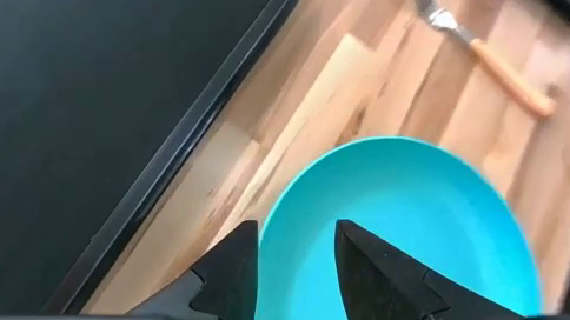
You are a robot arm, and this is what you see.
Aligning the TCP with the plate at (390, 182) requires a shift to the right.
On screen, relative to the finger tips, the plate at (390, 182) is higher.
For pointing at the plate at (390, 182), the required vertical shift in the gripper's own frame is down.
